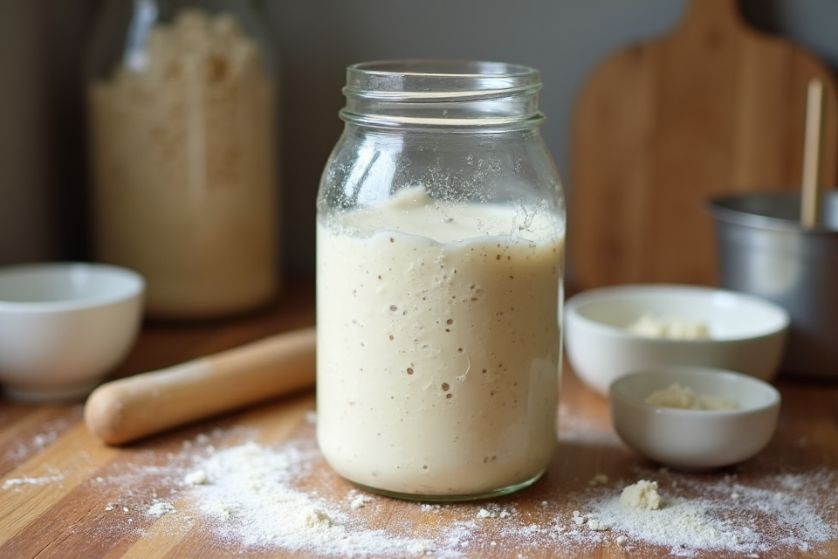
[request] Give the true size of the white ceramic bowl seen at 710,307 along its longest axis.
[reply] 10.6 centimeters
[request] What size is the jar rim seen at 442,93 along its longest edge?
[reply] 7.5 centimeters
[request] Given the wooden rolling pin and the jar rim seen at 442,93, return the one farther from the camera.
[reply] the wooden rolling pin
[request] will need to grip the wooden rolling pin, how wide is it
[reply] 2.6 centimeters
